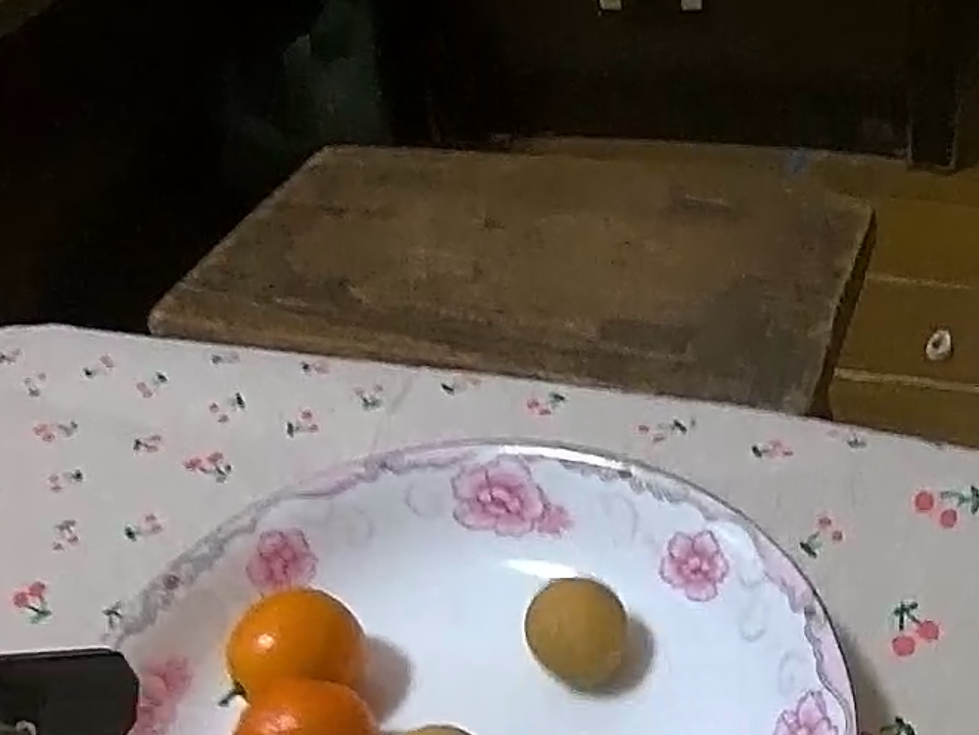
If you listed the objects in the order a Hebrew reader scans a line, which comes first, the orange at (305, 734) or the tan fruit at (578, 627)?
the tan fruit
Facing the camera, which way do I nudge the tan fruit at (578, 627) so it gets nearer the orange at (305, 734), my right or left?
right
